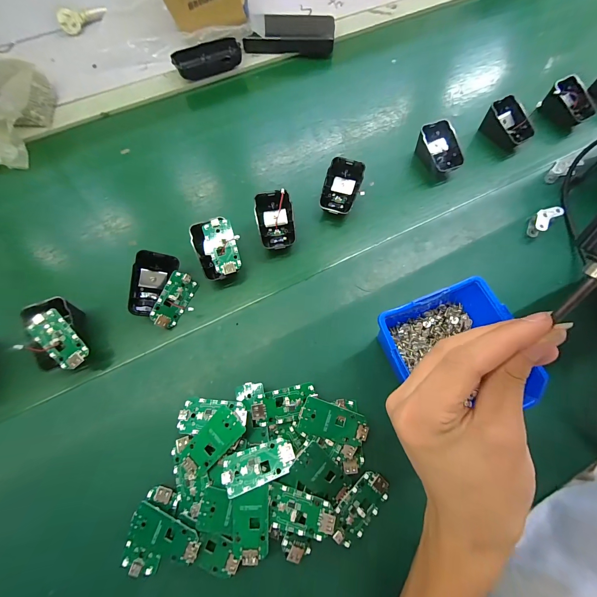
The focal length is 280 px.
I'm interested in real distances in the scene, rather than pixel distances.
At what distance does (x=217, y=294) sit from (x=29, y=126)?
0.414 meters

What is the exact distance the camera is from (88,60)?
48.9 centimetres

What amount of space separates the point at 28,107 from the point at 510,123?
2.331 ft

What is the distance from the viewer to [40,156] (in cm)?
41.1

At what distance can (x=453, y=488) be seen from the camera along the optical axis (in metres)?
0.150

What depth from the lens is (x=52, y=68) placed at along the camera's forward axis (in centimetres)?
48.3

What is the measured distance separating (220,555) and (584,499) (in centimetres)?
29.9

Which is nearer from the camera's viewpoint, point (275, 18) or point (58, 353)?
point (58, 353)

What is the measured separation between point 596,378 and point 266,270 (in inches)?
14.98

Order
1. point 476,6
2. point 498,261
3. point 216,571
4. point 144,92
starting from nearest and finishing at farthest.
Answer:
point 216,571 → point 498,261 → point 144,92 → point 476,6

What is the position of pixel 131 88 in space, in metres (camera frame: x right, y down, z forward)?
(-0.275, -0.345, 0.459)

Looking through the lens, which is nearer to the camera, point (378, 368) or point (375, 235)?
point (378, 368)

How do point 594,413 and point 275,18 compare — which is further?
point 275,18

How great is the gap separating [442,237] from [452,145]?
14.2cm

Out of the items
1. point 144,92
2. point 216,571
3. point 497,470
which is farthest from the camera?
point 144,92

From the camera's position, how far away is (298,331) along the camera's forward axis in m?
0.310

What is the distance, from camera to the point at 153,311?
30.1cm

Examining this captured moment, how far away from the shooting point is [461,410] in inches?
5.65

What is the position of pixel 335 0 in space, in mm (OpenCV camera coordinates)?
(75, -601, 563)

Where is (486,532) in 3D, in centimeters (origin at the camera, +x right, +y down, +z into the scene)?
(9.8, 12.2, 14.5)

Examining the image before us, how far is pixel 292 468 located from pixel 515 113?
0.549 meters

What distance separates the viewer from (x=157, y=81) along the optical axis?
0.468 m

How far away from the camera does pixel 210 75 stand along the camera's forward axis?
18.79 inches
